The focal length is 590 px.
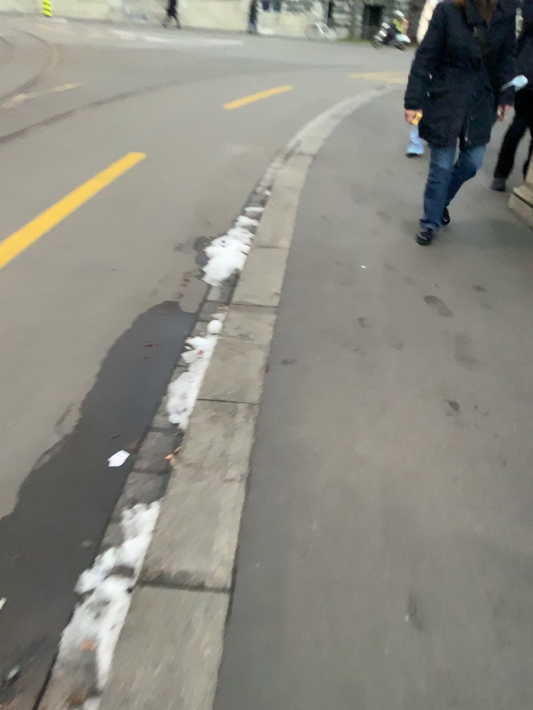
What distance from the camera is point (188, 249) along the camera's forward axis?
3.69 metres

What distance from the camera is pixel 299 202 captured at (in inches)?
168

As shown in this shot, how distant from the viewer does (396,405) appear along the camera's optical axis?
2195 millimetres

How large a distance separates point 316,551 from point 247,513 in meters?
0.23

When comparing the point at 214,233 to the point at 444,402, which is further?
the point at 214,233

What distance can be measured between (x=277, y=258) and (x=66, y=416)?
1631 millimetres

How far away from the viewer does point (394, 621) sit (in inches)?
56.1

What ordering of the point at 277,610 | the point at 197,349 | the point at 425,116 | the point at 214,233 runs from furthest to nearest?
the point at 214,233 → the point at 425,116 → the point at 197,349 → the point at 277,610

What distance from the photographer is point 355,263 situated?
3.33 meters

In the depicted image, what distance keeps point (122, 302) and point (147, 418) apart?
1.00 meters

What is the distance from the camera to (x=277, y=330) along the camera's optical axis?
8.69ft

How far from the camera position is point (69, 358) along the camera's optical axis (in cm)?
255

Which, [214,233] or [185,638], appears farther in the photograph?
[214,233]

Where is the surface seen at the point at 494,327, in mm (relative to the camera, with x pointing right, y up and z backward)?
(1069, 94, -2740)

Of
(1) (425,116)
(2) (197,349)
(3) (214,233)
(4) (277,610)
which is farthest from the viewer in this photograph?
(3) (214,233)

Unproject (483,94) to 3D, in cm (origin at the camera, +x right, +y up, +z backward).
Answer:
(124, 145, -335)

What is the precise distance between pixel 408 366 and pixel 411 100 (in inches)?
70.0

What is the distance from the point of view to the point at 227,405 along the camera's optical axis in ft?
7.06

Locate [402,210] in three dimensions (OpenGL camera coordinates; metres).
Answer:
(0.98, 0.98, -4.20)

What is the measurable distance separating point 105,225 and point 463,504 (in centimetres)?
306

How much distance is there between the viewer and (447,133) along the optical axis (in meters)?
3.39

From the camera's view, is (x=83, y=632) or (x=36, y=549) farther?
(x=36, y=549)

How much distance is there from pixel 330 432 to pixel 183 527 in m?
0.63
